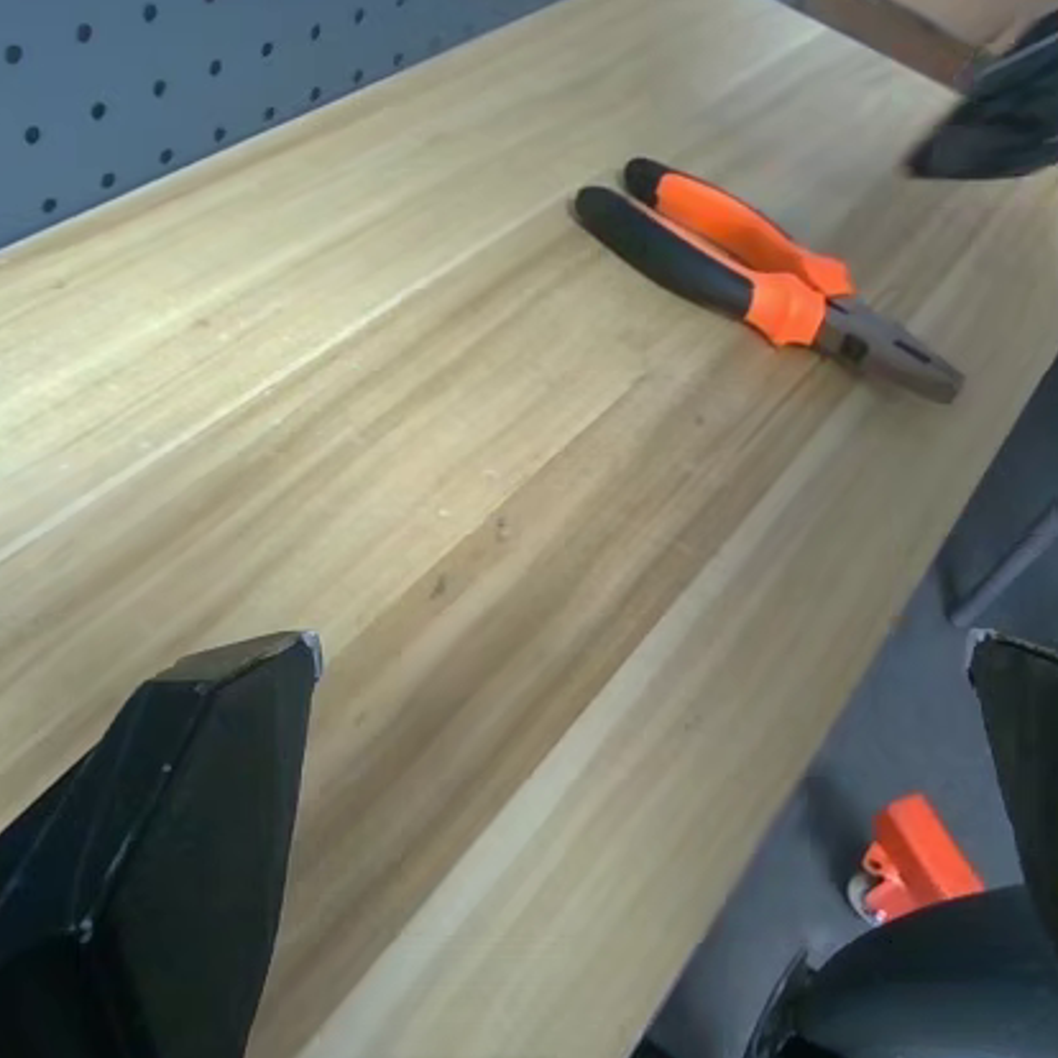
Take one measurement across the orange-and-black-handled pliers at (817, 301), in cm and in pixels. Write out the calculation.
Actual size: about 15.1 cm
Edges: (593, 187), (961, 375)
Apparent size = sqrt((961 - 593)^2 + (375 - 187)^2) = 413 px
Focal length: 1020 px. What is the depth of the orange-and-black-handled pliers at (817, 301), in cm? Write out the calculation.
Depth = focal length * actual size / apparent size = 1020 * 15.1 / 413 = 37.3 cm
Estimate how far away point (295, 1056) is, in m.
0.20
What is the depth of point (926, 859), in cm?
84.2
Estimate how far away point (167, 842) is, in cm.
6.8
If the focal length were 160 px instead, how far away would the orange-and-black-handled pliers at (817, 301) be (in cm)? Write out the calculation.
Depth = focal length * actual size / apparent size = 160 * 15.1 / 413 = 5.8 cm
